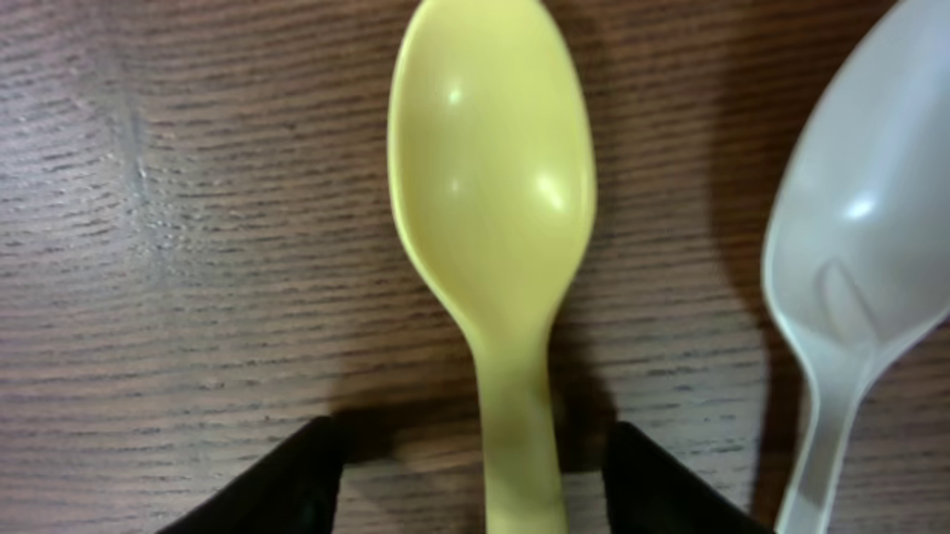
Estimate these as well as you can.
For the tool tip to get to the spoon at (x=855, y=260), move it 2.6 inches to the right, 1.5 inches up and 0.1 inches forward.
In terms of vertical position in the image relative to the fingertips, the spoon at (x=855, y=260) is further up.
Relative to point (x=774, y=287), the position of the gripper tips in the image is lower.
